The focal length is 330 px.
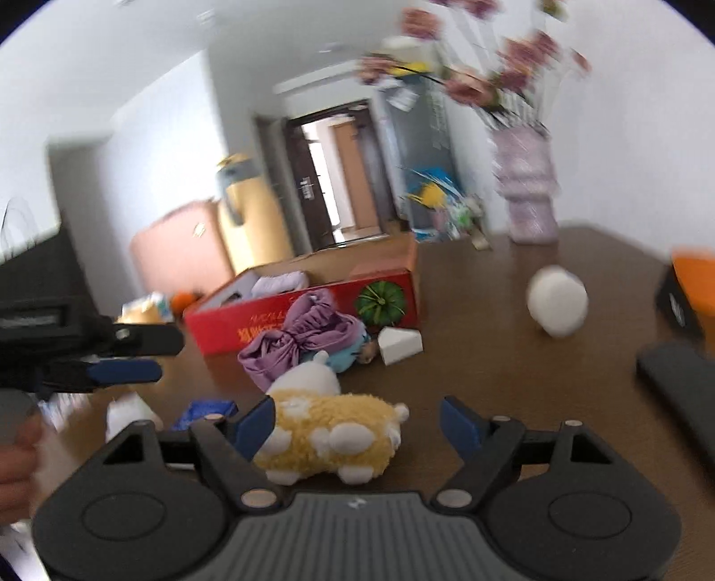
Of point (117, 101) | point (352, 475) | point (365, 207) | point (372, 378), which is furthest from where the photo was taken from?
point (365, 207)

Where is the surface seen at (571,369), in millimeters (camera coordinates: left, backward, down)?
(-183, -242, 42)

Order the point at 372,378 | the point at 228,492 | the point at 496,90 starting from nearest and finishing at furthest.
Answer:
the point at 228,492
the point at 372,378
the point at 496,90

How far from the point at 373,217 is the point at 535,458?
202.42 inches

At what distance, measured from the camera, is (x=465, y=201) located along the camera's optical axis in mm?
2072

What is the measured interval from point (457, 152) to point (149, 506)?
2929mm

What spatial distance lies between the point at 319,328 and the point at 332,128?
506.0 cm

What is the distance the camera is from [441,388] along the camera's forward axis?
0.27m

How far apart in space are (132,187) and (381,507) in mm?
3941

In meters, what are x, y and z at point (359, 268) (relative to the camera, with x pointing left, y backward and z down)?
(-0.002, -0.560, -0.089)

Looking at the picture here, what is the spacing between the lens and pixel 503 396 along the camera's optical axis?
241 mm

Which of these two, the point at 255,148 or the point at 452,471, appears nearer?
the point at 452,471

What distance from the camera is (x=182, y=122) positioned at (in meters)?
2.45

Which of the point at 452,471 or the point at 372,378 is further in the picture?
the point at 372,378

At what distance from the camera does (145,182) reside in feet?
8.97

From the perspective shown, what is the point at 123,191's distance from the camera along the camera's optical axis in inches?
110.25

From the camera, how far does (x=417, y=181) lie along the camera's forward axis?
282.4cm

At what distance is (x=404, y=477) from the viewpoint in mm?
197

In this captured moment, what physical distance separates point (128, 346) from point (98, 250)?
4.39m

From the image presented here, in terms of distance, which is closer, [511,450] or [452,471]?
[511,450]

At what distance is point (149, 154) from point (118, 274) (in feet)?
5.00

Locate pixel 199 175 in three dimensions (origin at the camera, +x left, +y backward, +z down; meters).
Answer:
(1.497, -2.669, -1.366)

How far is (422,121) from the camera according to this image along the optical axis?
2669mm
